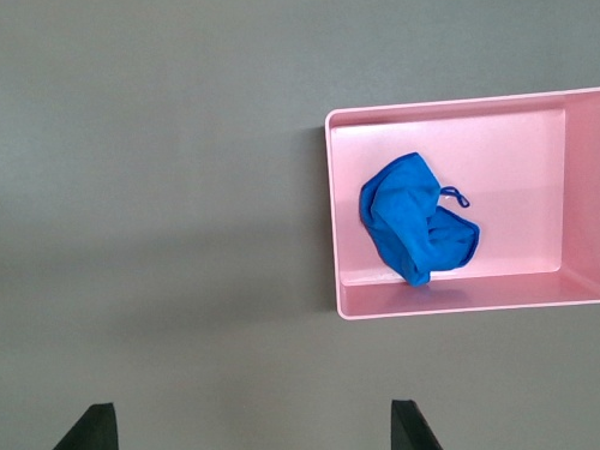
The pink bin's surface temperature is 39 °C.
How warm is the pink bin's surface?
39 °C
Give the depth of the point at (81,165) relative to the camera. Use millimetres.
619mm
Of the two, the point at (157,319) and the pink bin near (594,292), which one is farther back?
The point at (157,319)
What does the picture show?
A crumpled blue cloth with a small loop lies in a pink bin on a plain grey surface, with two dark gripper tips at the bottom edge.
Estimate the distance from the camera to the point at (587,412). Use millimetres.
669mm
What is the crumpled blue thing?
A cloth with a loop
